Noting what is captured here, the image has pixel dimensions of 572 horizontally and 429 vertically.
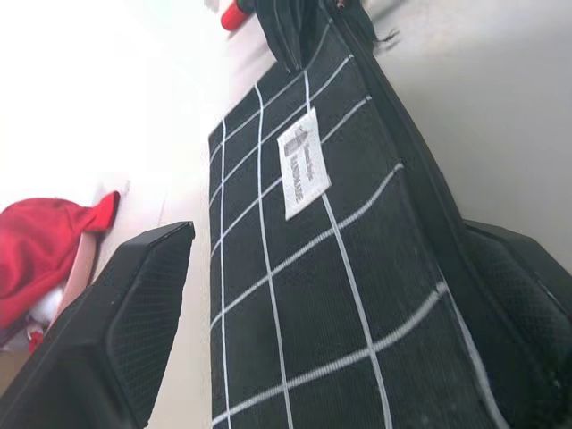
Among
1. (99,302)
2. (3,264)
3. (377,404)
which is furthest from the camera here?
(3,264)

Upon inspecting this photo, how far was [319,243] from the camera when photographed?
0.408 ft

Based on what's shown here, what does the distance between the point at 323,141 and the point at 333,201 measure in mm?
31

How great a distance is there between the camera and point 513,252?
0.072m

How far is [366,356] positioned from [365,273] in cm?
2.3

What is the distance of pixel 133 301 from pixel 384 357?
6.2 centimetres

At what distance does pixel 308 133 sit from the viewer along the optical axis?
155 mm

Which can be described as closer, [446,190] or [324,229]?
[446,190]

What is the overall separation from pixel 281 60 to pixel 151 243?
0.147 metres

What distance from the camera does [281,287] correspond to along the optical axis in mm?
130

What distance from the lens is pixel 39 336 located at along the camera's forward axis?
400 mm

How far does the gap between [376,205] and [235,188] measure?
0.097 m

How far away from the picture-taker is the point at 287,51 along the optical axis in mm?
185

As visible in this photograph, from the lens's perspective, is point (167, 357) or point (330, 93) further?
point (330, 93)

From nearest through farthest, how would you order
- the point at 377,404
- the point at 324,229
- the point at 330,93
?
1. the point at 377,404
2. the point at 324,229
3. the point at 330,93

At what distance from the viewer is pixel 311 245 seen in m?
0.127

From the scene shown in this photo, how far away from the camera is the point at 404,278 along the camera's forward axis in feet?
0.296

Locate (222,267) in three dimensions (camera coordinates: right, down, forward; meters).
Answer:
(-0.031, 0.026, 0.168)

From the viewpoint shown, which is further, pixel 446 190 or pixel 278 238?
pixel 278 238

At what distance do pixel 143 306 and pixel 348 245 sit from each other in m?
0.066

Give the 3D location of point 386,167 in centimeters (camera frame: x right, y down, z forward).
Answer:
(3.0, -1.4, 10.7)

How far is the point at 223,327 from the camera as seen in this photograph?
151mm

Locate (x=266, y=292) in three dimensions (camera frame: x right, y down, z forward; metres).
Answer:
(-0.008, 0.031, 0.135)
